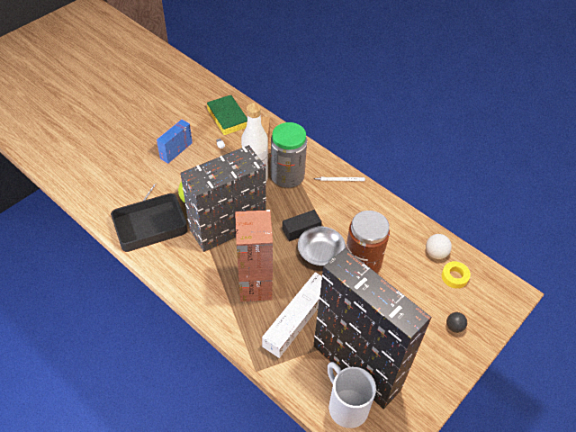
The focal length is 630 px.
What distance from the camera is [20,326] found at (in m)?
1.993

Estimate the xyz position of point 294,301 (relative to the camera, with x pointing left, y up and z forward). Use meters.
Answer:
(-0.014, -0.175, 1.299)

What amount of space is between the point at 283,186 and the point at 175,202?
0.857ft

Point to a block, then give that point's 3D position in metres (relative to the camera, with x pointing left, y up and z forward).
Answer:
[301, 224], at (-0.030, -0.019, 1.432)

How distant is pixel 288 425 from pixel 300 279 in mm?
637

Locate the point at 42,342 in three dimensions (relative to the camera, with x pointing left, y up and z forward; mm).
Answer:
(758, -391, 1960)

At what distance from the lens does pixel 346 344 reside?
3.808ft

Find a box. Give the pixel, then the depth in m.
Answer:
(175, 141), 1.559 m

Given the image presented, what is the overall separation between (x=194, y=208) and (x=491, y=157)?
1.564 m

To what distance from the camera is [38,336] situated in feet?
6.473

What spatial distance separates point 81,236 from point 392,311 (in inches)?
59.19

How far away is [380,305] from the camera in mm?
1008

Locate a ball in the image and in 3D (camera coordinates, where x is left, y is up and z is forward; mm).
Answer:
[456, 322], at (-345, -218, 1281)

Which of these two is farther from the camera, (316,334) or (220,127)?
(220,127)

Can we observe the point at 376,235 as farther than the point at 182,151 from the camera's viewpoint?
No

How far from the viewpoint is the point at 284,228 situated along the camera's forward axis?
1.440 metres

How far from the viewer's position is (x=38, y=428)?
1796 millimetres

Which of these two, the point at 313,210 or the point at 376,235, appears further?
the point at 313,210

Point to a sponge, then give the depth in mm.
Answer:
[227, 114], 1658 mm

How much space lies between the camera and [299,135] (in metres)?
1.448

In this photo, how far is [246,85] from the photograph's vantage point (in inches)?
107.15
